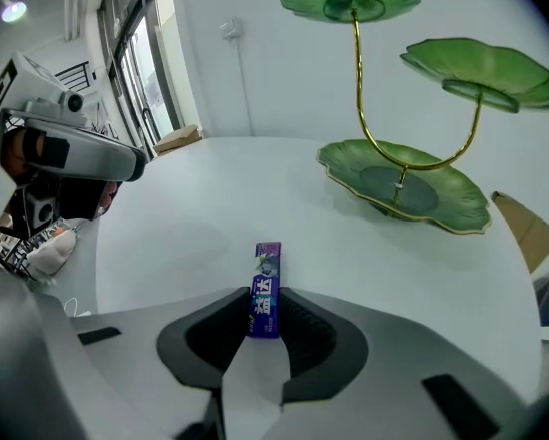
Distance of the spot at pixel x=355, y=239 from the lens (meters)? The range from the camera to the spot at pixel x=355, y=239 is 0.157 meters.
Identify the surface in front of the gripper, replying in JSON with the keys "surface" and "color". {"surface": "table", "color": "white"}
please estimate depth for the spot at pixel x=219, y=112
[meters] From the viewpoint of this photo, the spot at pixel x=219, y=112 is 0.687 meters away.
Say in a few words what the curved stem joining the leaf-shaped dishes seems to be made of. Shiny gold-colored metal
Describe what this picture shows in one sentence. A gripper's dark-tipped jaws are at a small purple packet on a white table, with a tiered stand of green leaf-shaped dishes behind it and another robotic device at the left.
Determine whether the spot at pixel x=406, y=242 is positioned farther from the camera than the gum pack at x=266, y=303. Yep
